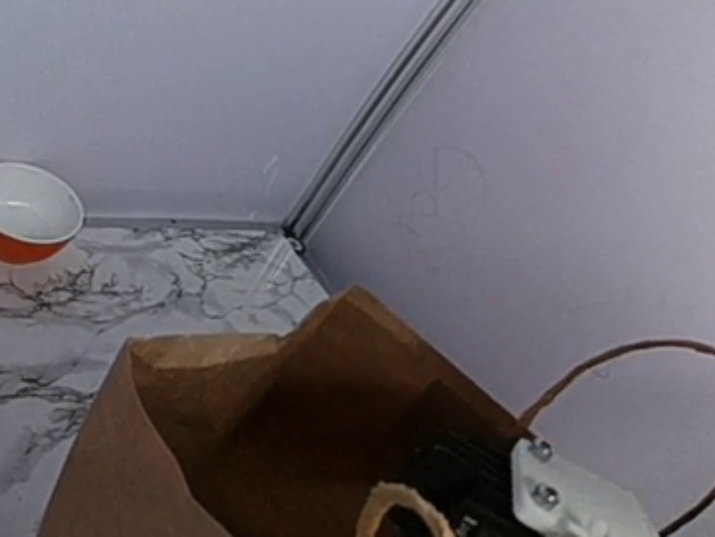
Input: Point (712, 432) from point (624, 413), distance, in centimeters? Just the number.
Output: 10.2
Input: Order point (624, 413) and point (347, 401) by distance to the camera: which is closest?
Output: point (347, 401)
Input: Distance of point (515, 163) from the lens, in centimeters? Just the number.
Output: 77.7
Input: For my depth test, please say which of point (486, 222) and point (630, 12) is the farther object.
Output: point (486, 222)
